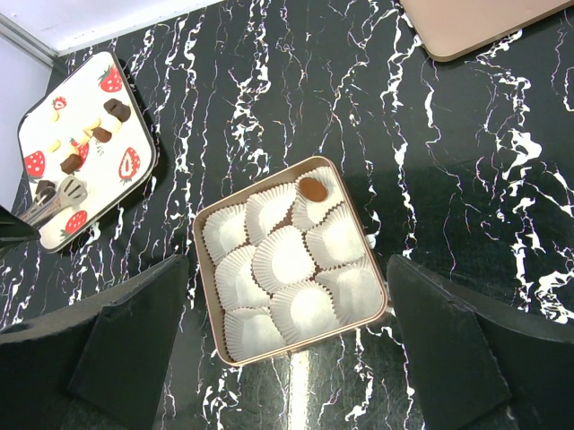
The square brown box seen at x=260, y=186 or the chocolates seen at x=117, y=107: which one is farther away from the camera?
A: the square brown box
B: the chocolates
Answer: B
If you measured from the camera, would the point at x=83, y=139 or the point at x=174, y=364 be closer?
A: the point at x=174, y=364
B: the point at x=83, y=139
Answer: A
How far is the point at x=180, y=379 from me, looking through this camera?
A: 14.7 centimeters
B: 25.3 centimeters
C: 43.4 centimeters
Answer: C
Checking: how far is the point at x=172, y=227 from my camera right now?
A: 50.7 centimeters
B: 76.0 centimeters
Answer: A
